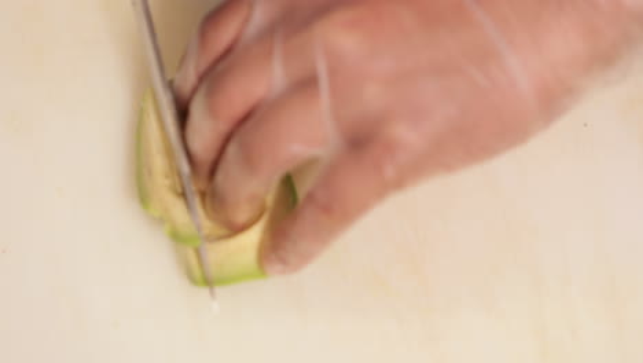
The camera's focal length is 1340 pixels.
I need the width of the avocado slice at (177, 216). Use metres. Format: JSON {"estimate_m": 0.054}
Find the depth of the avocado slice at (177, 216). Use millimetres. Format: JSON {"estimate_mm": 538}
